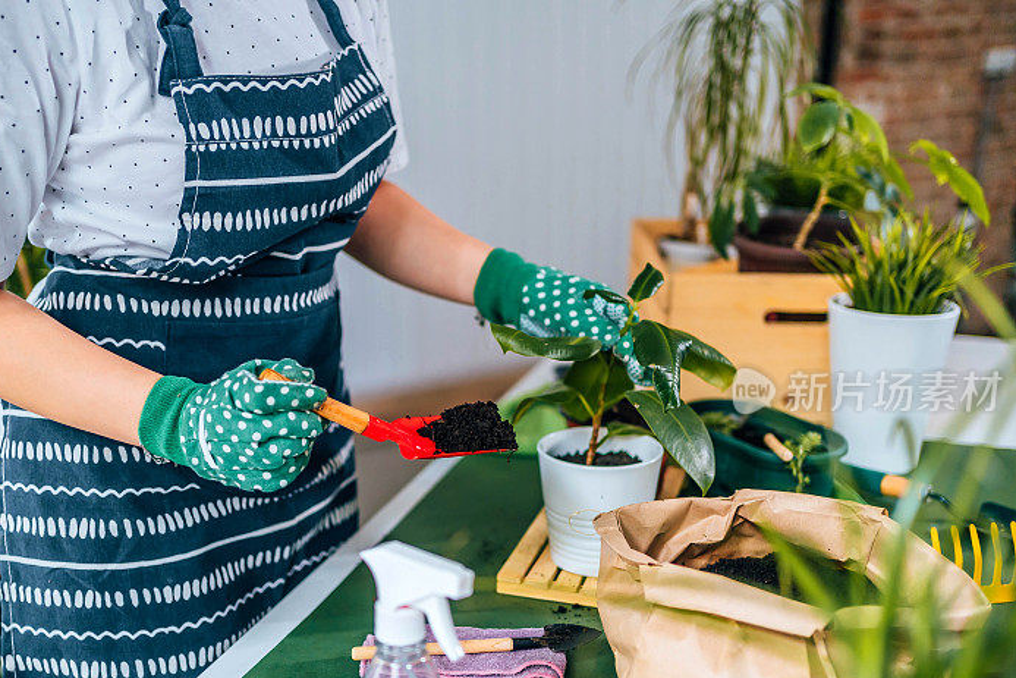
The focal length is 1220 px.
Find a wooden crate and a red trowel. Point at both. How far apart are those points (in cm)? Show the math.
Wooden crate: pixel (744, 319), depth ≈ 149.9 cm
Red trowel: pixel (383, 429), depth ≈ 104.3 cm
Gap in the image plane ≈ 42.7 cm
Depth gap = 149.9 - 104.3 = 45.6 cm
Total distance = √(gap in the image plane² + depth gap²) = √(42.7² + 45.6²) = 62.5 cm
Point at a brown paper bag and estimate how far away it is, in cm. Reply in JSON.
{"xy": [744, 625], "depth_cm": 84.4}
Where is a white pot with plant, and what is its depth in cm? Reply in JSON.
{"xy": [615, 445], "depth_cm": 117.6}
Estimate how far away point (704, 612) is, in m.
0.848
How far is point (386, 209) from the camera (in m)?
1.452
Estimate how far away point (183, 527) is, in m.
1.178
